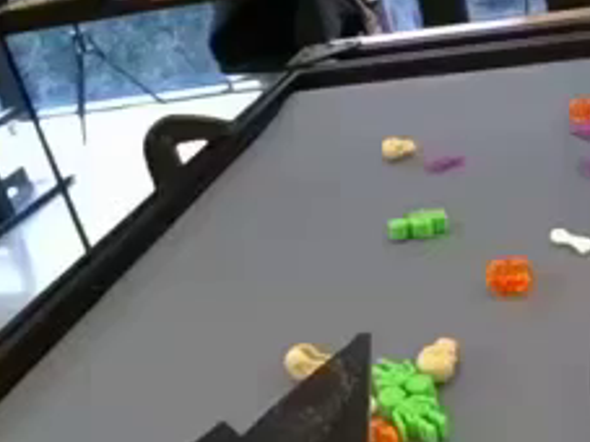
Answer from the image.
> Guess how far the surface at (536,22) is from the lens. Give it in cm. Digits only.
77.9
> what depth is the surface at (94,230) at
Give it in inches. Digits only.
115.5
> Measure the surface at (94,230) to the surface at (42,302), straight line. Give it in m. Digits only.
2.492
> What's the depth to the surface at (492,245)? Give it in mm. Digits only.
456
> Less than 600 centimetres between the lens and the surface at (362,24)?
yes
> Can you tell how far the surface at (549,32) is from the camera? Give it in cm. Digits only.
75.9
